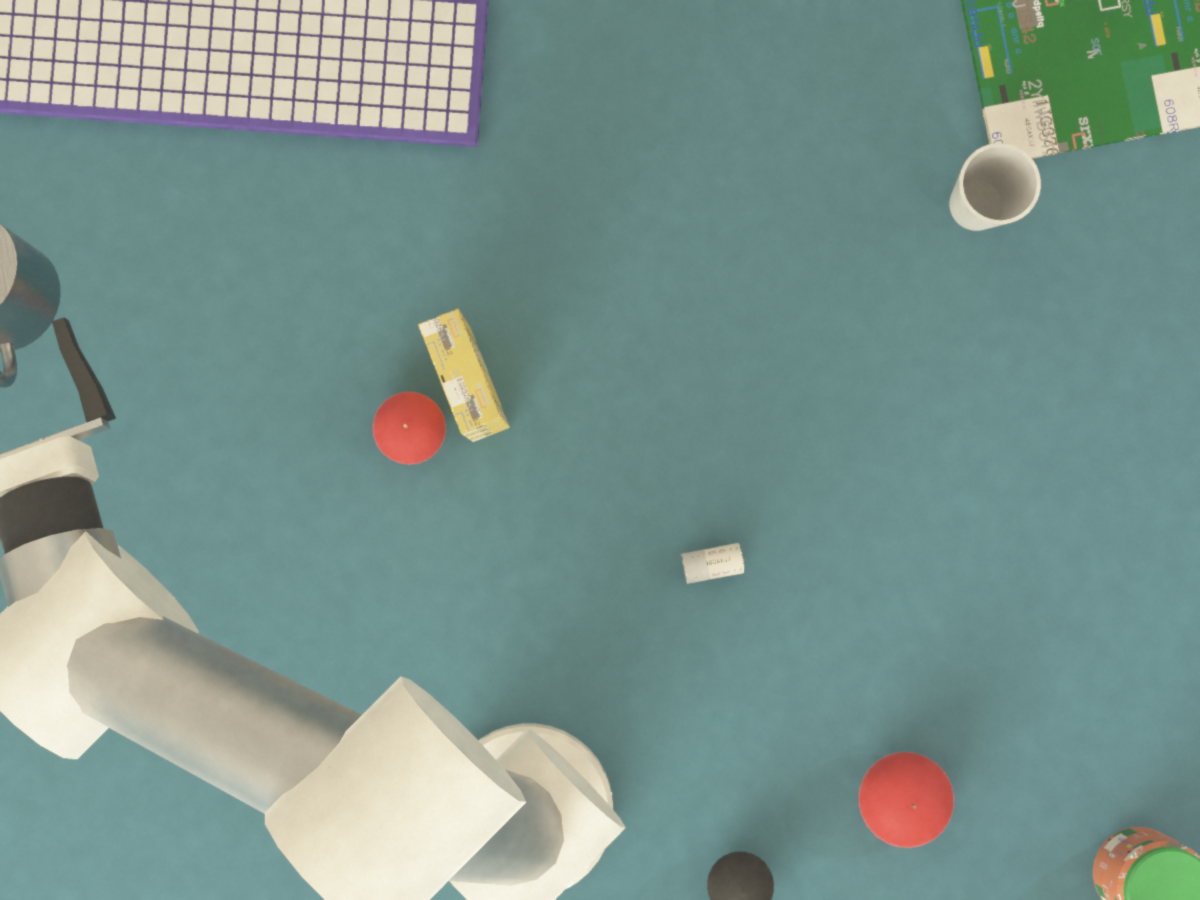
Q1. Estimate the camera's range to the battery seen at x=713, y=563. Use m. A rough figure will do. Return JSON.
A1. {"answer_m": 1.8}

Q2. Straight-line distance, the cup seen at x=995, y=187 to the battery seen at x=713, y=563 in m? A rough figure will do. Return JSON.
A2. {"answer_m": 0.4}

Q3. The keyboard seen at x=252, y=65 from the box seen at x=463, y=375, distance in m? A rough figure will do. Return JSON.
A3. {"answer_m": 0.4}

